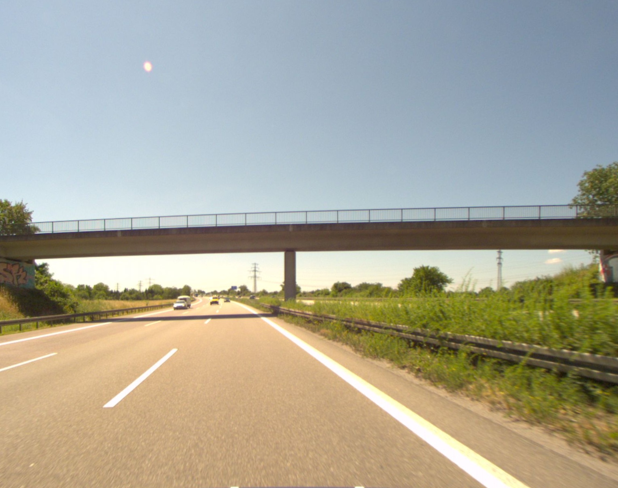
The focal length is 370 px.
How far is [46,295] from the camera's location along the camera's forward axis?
3166 cm

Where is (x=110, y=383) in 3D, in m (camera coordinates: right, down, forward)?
(-3.98, 2.76, 6.49)

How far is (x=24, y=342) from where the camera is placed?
13.7 m

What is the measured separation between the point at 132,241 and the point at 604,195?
2145 inches

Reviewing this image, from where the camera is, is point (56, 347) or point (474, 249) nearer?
point (56, 347)

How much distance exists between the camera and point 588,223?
103 ft

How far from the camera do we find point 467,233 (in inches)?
1277

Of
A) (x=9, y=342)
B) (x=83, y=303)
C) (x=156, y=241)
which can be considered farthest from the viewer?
(x=83, y=303)

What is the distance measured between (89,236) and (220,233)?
440 inches

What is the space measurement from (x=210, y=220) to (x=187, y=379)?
77.9 ft

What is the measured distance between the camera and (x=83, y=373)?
293 inches

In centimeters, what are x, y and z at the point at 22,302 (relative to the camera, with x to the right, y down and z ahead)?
(-2520, 476, 2787)

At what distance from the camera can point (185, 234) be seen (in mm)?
29060

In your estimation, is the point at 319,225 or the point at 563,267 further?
the point at 563,267

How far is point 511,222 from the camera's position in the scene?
30.9m

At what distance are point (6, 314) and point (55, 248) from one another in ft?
27.0

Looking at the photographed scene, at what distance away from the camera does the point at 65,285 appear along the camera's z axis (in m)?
35.1

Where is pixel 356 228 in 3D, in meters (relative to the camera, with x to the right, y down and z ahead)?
(3.23, -1.00, 30.08)

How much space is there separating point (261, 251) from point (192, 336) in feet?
58.2

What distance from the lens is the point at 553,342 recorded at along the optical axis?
5.60 m

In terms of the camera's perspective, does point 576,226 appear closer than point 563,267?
Yes

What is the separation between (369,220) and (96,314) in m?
29.0

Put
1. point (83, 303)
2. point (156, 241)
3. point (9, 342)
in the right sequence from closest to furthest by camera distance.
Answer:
point (9, 342), point (156, 241), point (83, 303)
